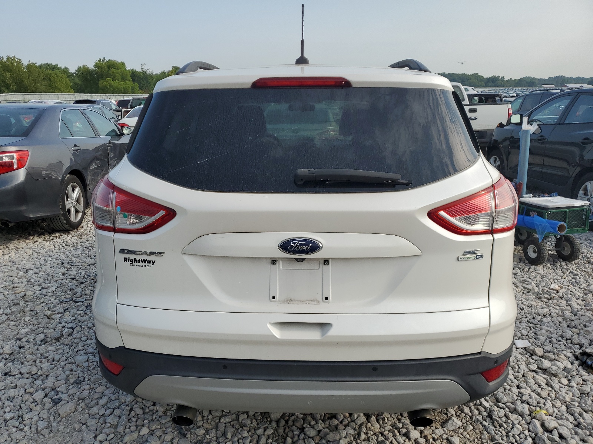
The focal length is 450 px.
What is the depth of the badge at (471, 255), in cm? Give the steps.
Edge pixels: (457, 257), (483, 254)
True span ≈ 9.0 cm
Span in pixels = √((483 − 457)² + (257 − 254)²) = 26 px
Depth = focal length × true span ÷ span in pixels = 450 × 9.0 ÷ 26 = 155.8 cm
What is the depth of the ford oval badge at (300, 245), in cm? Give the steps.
Edge pixels: (278, 246), (322, 246)
True span ≈ 14.7 cm
Span in pixels = 322 − 278 = 44 px
Depth = focal length × true span ÷ span in pixels = 450 × 14.7 ÷ 44 = 150.3 cm
